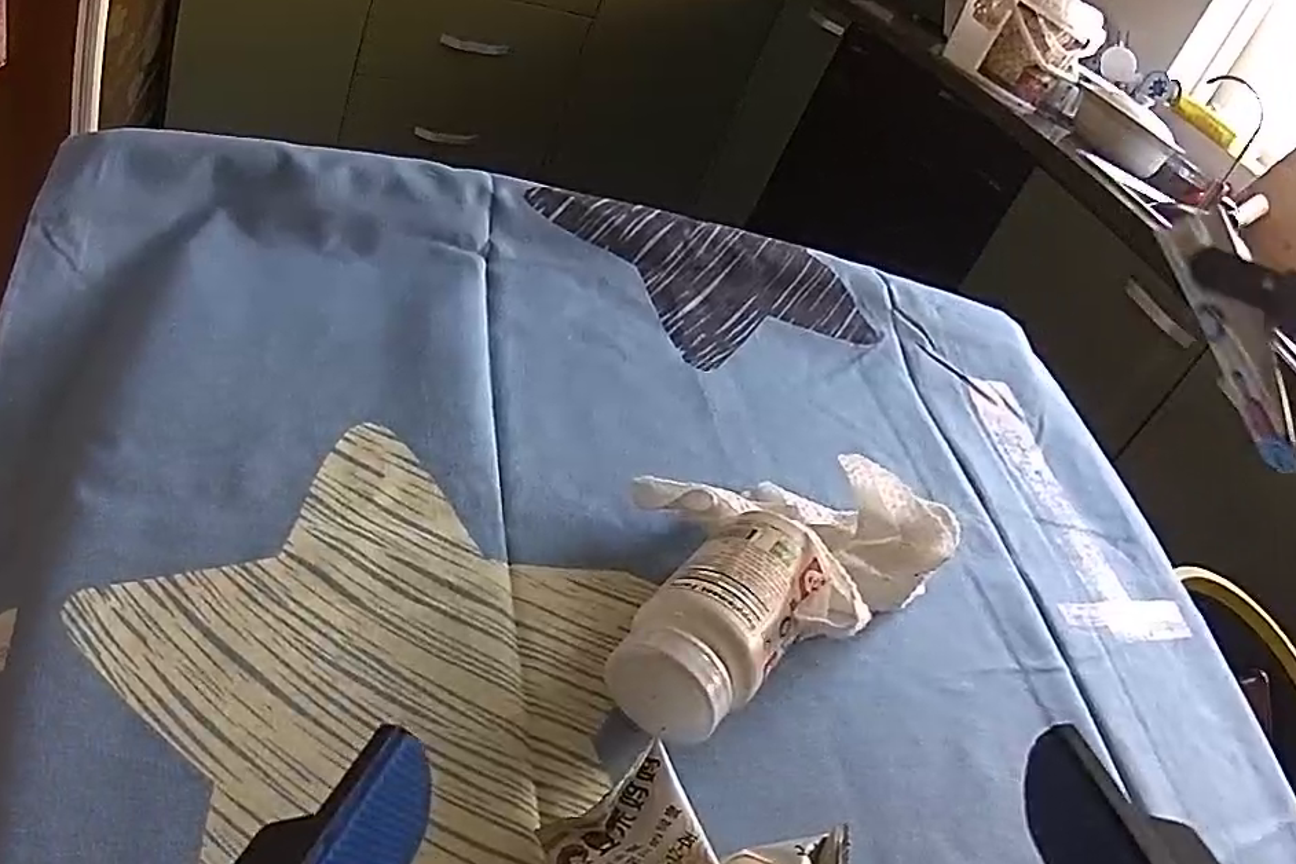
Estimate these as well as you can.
Measuring in pixels up from the bottom edge of the photo, is the small white bottle at [705, 643] at a lesser height than the snack wrapper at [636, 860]? -> no
Cropping away the upper part of the picture bit by bit, which of the snack wrapper or the small white bottle at [705, 643] is the last to remain? -> the snack wrapper
